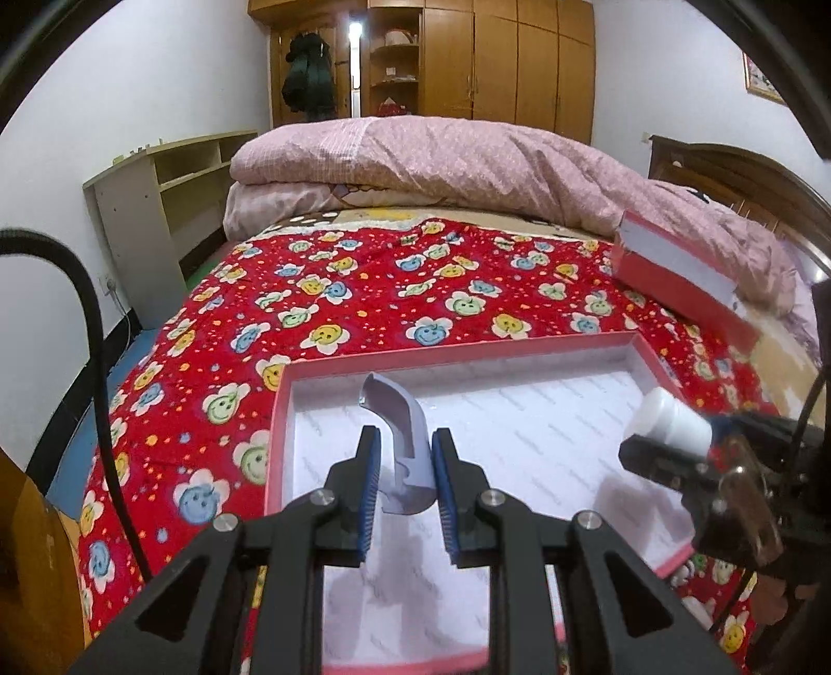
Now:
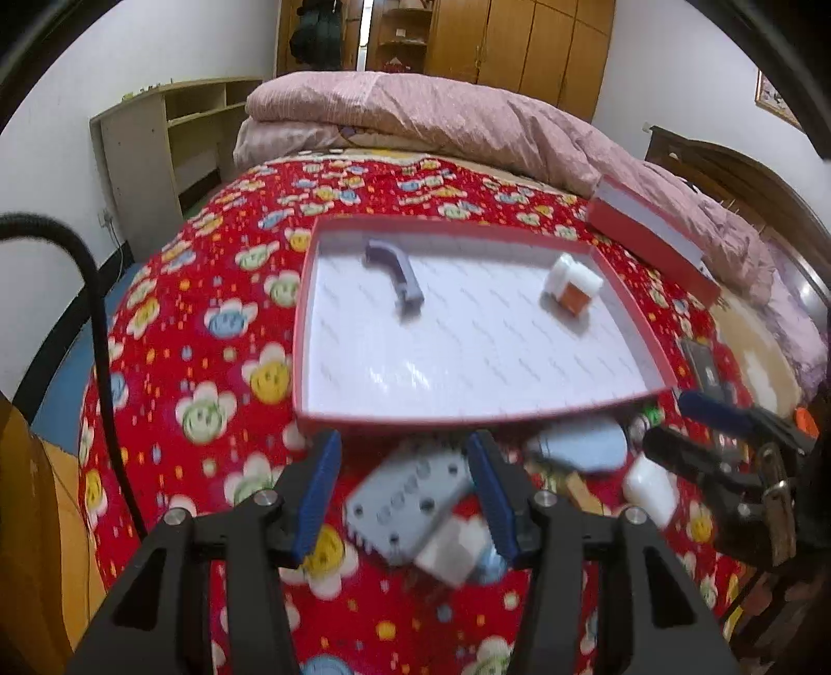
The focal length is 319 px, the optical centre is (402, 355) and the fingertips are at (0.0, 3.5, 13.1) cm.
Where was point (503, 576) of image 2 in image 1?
out of view
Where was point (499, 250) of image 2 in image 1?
[523, 363]
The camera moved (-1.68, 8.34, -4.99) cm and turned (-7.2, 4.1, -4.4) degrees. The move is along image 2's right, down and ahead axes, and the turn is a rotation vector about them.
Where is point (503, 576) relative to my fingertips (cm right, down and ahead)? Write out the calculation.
Same point in image 1: out of view, so can't triangulate
Depth ≈ 13.3 cm
Right of the camera ≈ 5.4 cm
Down from the camera ≈ 11.8 cm
From the fingertips = (right, down, depth) − fingertips = (5.4, 11.8, 13.3) − (0.0, 3.5, 13.1) = (5.4, 8.3, 0.2) cm
Between the fingers? no
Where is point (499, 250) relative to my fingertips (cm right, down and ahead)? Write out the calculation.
Same point in image 1: (523, 363)
Lens distortion: too large to triangulate
Depth ≈ 27.7 cm
Right of the camera ≈ 9.1 cm
Down from the camera ≈ -9.8 cm
From the fingertips = (right, down, depth) − fingertips = (9.1, -9.8, 27.7) − (0.0, 3.5, 13.1) = (9.1, -13.3, 14.6) cm
Between the fingers? no
